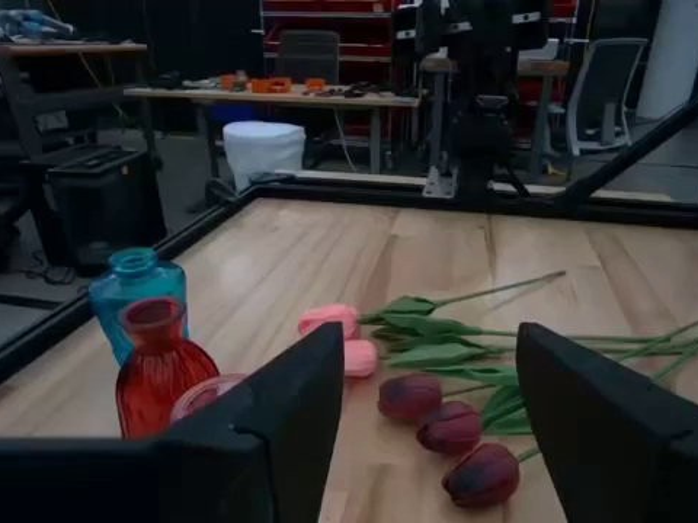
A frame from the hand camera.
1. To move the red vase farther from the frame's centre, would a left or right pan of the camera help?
Right.
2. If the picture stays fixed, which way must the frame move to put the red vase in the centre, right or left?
Left.
